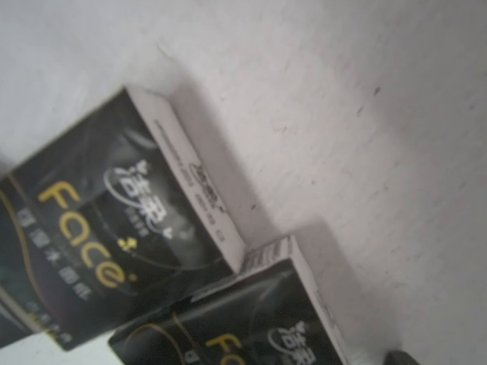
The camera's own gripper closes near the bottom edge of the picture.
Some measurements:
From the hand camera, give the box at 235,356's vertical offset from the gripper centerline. Up: 2.6 cm
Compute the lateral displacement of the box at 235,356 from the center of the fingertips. Left: 0.9 cm
